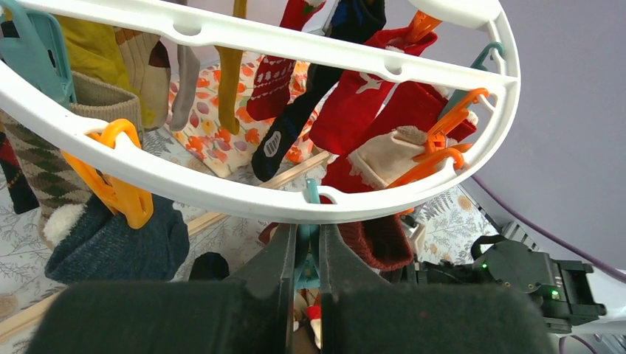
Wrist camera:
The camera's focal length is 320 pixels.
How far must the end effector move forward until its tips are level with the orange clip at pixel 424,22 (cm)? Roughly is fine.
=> 17 centimeters
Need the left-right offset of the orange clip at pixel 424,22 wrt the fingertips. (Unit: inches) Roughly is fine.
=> right 3 inches
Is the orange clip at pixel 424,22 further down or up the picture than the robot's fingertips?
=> up
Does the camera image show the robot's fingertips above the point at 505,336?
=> yes
